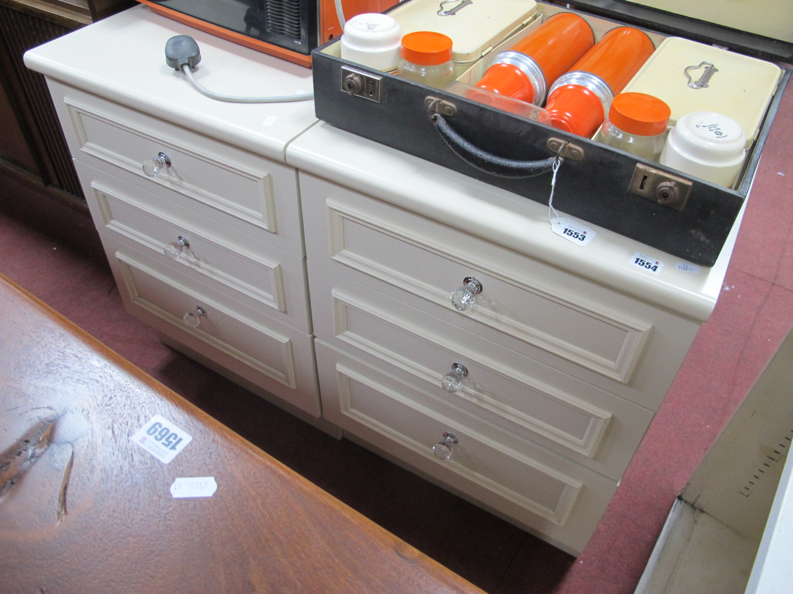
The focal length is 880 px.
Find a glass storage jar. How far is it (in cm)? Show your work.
Pixel: (637, 124)
Endpoints: (610, 107), (663, 142)
Size in the image = √((663 − 610)² + (142 − 107)²) = 64 px
True size ≈ 6.2 cm
Distance from the camera = focal length × true size / size in the image = 880 × 6.2 / 64 = 85.2 cm
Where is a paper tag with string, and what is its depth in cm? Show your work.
Pixel: (566, 222)
Endpoints: (559, 149), (577, 245)
Size in the image = √((577 − 559)² + (245 − 149)²) = 98 px
True size ≈ 9.9 cm
Distance from the camera = focal length × true size / size in the image = 880 × 9.9 / 98 = 88.9 cm
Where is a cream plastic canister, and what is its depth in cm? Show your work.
Pixel: (708, 81)
Endpoints: (642, 69), (771, 96)
Size in the image = √((771 − 642)² + (96 − 69)²) = 132 px
True size ≈ 14.4 cm
Distance from the camera = focal length × true size / size in the image = 880 × 14.4 / 132 = 96.0 cm
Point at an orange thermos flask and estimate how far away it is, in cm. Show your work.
Pixel: (539, 59)
Endpoints: (490, 90), (587, 24)
Size in the image = √((587 − 490)² + (90 − 24)²) = 117 px
True size ≈ 13.3 cm
Distance from the camera = focal length × true size / size in the image = 880 × 13.3 / 117 = 100.0 cm
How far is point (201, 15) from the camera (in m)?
1.17
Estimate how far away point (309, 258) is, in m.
1.10
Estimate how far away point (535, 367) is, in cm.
100.4
